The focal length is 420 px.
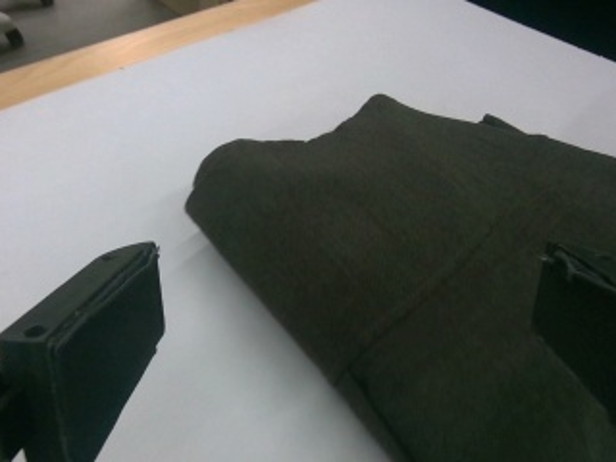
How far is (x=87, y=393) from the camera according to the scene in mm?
66

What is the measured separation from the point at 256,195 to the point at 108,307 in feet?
0.58

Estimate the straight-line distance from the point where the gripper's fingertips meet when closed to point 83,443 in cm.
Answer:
7.1

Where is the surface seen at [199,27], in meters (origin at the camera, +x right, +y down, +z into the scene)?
(-0.123, -0.230, 0.472)

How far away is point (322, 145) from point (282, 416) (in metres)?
0.18

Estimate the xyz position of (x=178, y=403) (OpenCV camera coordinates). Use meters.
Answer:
(-0.062, 0.082, 0.198)

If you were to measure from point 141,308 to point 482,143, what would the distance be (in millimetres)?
273

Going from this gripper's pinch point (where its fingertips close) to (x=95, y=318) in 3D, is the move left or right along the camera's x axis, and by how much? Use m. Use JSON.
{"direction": "left", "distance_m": 0.045}

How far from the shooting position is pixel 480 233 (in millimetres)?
243

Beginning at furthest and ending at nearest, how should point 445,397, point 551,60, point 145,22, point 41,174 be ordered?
point 145,22, point 551,60, point 41,174, point 445,397

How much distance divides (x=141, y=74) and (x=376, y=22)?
0.853 ft

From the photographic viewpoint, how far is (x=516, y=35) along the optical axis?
0.46 m

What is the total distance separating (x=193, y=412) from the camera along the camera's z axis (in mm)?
195

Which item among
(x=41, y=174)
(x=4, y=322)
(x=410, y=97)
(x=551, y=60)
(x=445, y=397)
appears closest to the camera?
(x=445, y=397)

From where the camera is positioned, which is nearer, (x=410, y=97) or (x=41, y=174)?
(x=41, y=174)

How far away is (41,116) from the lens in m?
0.33

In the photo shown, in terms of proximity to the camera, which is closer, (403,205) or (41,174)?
(403,205)

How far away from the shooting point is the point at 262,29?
0.44 m

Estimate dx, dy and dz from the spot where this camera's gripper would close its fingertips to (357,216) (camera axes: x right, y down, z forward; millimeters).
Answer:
(19, -16, 131)

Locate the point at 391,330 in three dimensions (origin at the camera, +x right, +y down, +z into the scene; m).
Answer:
(0.041, 0.049, 0.206)

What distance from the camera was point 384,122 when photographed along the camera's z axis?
31.4 cm

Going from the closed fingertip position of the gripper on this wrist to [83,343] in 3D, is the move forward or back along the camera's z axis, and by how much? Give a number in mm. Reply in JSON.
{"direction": "back", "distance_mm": 49}

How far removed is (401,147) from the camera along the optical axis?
29.2cm

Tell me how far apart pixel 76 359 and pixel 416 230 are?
0.673 ft

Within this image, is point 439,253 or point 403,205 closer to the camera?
point 439,253

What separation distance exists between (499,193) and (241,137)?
19.0 cm

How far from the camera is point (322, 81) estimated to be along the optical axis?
0.38m
